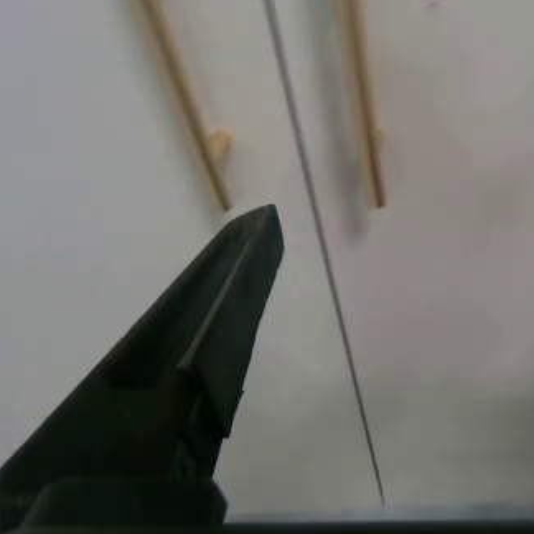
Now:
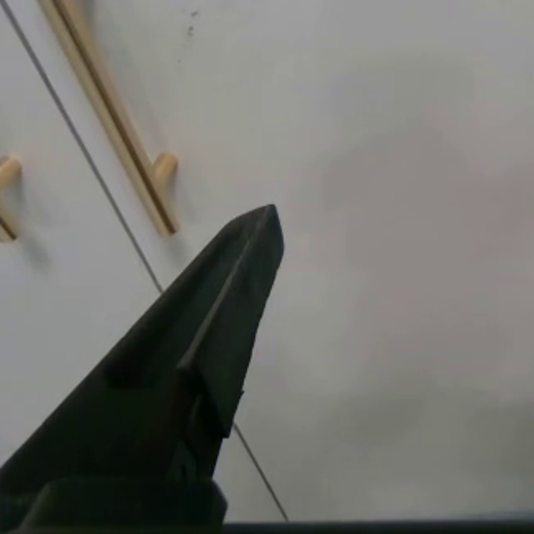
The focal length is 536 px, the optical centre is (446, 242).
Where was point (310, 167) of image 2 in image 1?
[527, 137]
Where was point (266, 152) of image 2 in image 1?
[491, 122]
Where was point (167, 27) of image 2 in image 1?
out of view
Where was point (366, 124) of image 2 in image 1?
out of view
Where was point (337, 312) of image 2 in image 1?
[505, 284]
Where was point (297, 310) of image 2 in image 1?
[469, 282]
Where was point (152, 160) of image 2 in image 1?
[381, 129]
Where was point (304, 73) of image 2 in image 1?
out of view
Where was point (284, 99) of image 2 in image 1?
[524, 70]
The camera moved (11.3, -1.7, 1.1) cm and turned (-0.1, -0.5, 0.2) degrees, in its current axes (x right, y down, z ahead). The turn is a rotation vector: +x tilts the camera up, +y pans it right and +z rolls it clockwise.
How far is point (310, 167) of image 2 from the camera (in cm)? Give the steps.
In image 1: (527, 137)
Lens distortion: small
With the camera's turn undone = (527, 137) rotated by (0.1, 0.5, -0.2) degrees = (531, 136)
Parallax in x = 531 - 310 = 221 px
Pixels from centre = 531 - 446 = 85 px
Depth = (focal length × move right - pixels from centre × move ahead) / parallax = (536 × 11.3 - 85 × 1.1) / 221 = (6056.8 - 93.5) / 221 = 5963.3 / 221 = 27.0 cm
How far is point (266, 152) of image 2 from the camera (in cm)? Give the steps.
In image 1: (491, 122)
Lens distortion: small
With the camera's turn undone = (491, 122) rotated by (0.1, 0.5, -0.2) degrees = (495, 121)
Parallax in x = 495 - 266 = 229 px
Pixels from centre = 495 - 446 = 49 px
Depth = (focal length × move right - pixels from centre × move ahead) / parallax = (536 × 11.3 - 49 × 1.1) / 229 = (6056.8 - 53.9) / 229 = 6002.9 / 229 = 26.2 cm
